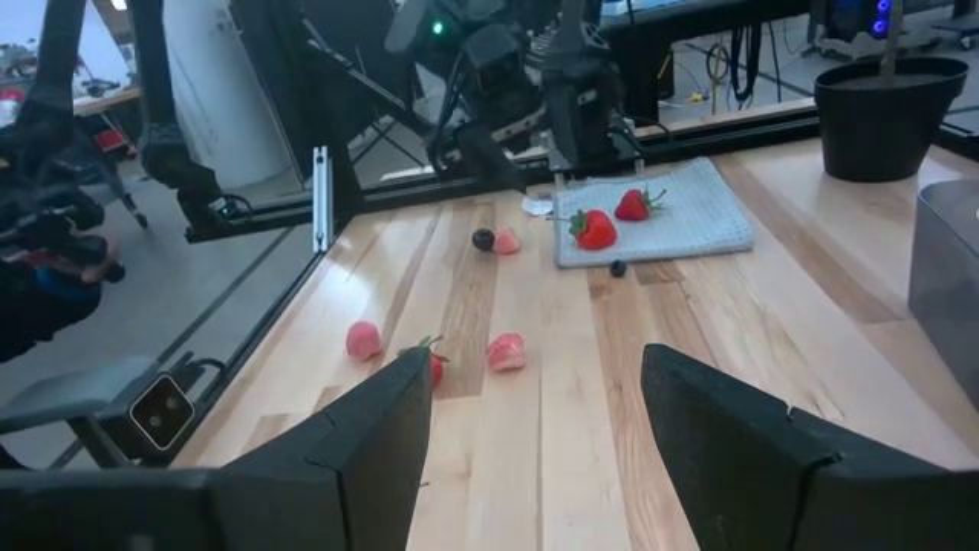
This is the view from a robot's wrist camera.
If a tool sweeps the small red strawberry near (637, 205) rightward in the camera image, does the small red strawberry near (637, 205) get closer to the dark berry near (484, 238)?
No.

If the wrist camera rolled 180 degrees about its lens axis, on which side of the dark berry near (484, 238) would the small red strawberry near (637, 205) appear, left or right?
Left.

